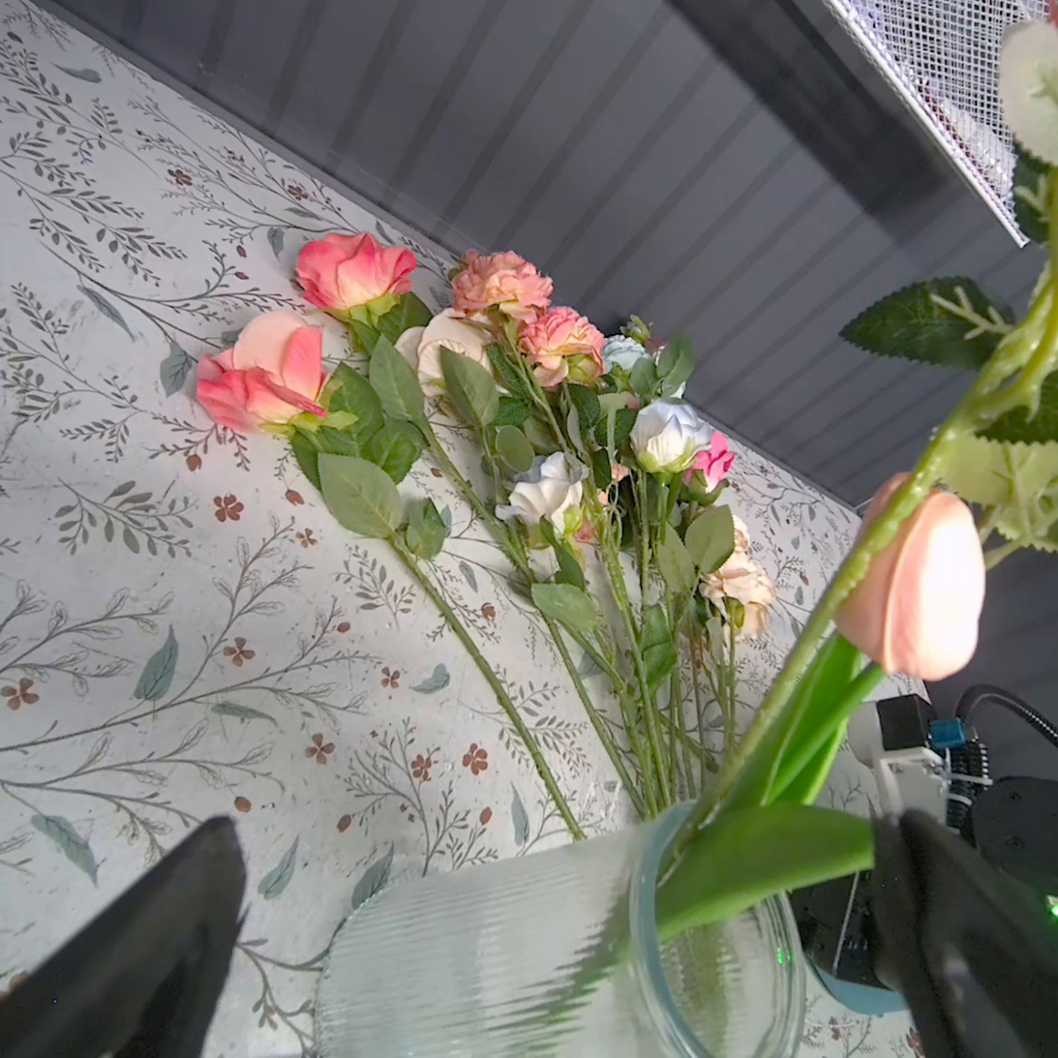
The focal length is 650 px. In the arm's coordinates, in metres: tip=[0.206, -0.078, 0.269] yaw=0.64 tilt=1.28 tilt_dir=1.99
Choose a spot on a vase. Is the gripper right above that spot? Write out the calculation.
Vase: at (514, 954)
Going straight down, the gripper lands at: (151, 1019)
Offset right in the picture ≈ 0.083 m
Offset up in the picture ≈ 0.012 m
Picture right, in the arm's axes = (cos(yaw), sin(yaw)) = (cos(0.64), sin(0.64)) = (0.802, 0.597)
Picture up, in the arm's axes = (-sin(yaw), cos(yaw)) = (-0.597, 0.802)
Move = offset right * picture right + offset up * picture up = 0.083 * (0.802, 0.597) + 0.012 * (-0.597, 0.802) = (0.059, 0.059) m
Target = tip + move = (0.206, -0.078) + (0.059, 0.059) = (0.265, -0.019) m
Distance to move = sqrt(0.059^2 + 0.059^2) = 0.083 m
Lined up (within 0.02 m)? 0.083 >= 0.02, so no
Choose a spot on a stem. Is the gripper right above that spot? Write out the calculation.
Stem: at (404, 556)
Going straight down, the gripper lands at: (151, 1019)
Offset right in the picture ≈ 0.062 m
Offset up in the picture ≈ 0.223 m
Picture right, in the arm's axes = (cos(yaw), sin(yaw)) = (cos(0.64), sin(0.64)) = (0.802, 0.597)
Picture up, in the arm's axes = (-sin(yaw), cos(yaw)) = (-0.597, 0.802)
Move = offset right * picture right + offset up * picture up = 0.062 * (0.802, 0.597) + 0.223 * (-0.597, 0.802) = (-0.083, 0.216) m
Target = tip + move = (0.206, -0.078) + (-0.083, 0.216) = (0.123, 0.138) m
Distance to move = sqrt((-0.083)^2 + 0.216^2) = 0.231 m
Lined up (within 0.02 m)? 0.231 >= 0.02, so no
